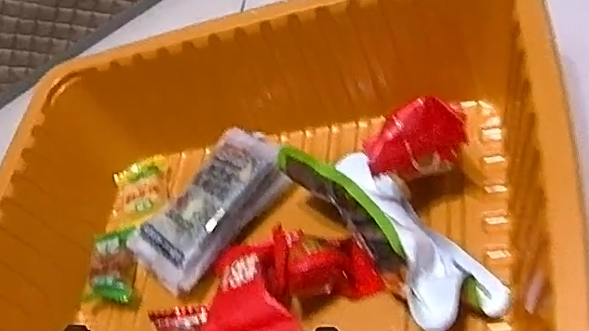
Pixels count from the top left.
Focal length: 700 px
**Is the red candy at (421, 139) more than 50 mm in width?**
no

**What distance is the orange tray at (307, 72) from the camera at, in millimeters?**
339 mm

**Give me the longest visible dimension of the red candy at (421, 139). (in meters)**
0.04 m

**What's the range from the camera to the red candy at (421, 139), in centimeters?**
27 cm

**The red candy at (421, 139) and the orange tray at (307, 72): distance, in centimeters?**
8 cm

